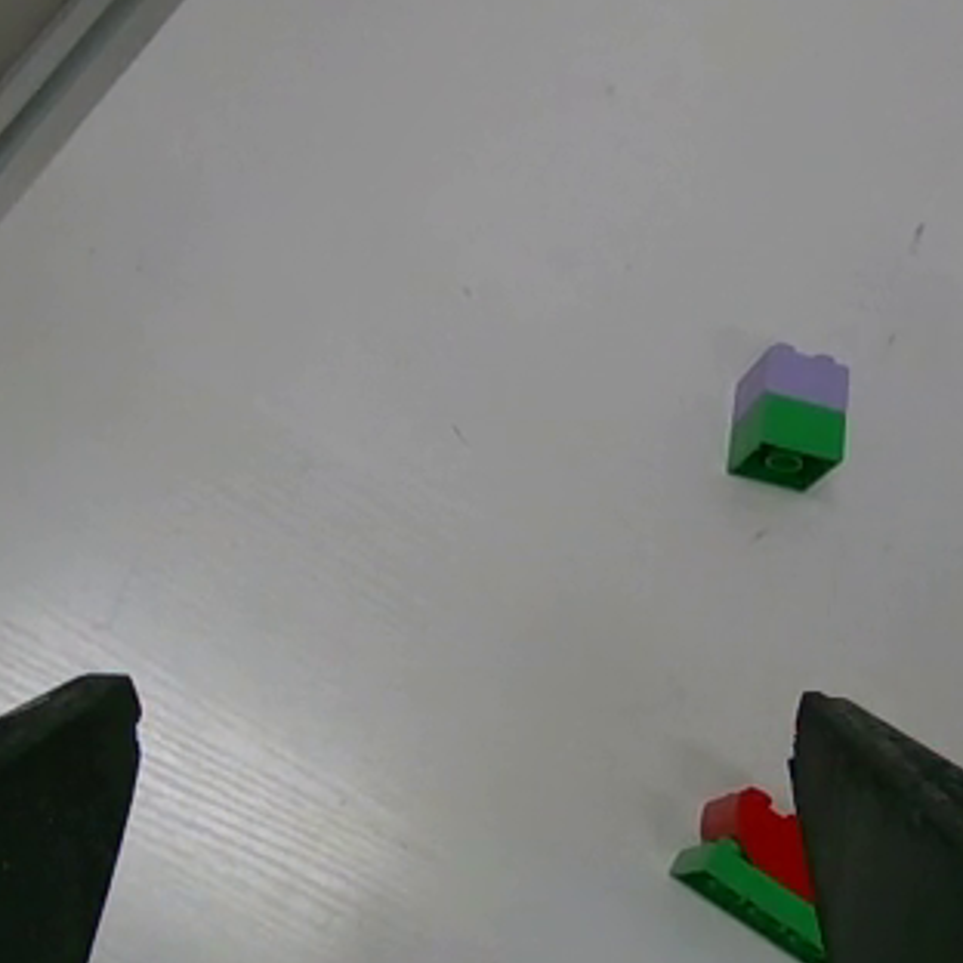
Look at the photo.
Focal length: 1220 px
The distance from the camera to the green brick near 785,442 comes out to 16.6 inches.
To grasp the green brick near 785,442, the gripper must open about 1.6 inches.
